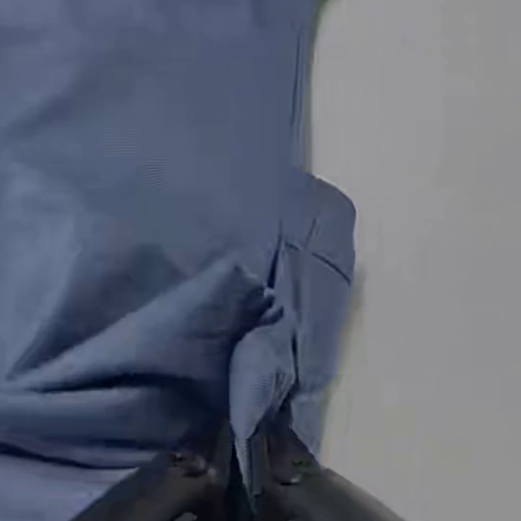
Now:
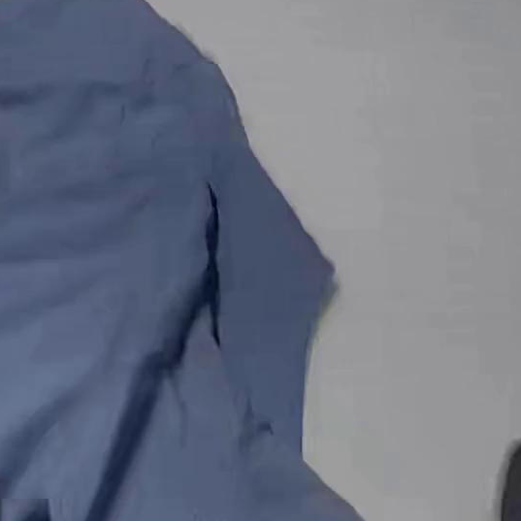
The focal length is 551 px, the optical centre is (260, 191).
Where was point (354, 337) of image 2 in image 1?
[367, 4]
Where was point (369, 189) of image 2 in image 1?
out of view
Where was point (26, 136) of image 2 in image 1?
out of view
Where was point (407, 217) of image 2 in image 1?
out of view
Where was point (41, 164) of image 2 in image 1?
out of view
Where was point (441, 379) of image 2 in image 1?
[431, 32]
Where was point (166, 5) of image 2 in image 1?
out of view
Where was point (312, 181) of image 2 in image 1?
out of view
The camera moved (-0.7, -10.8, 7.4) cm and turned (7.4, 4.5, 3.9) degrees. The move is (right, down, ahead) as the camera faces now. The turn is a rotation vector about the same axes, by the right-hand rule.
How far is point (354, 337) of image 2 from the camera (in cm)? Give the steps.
In image 1: (367, 4)
Lens distortion: too large to triangulate
Estimated depth ≈ 18.5 cm
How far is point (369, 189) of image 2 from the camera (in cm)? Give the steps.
In image 1: out of view, so can't triangulate
Estimated depth ≈ 24.1 cm
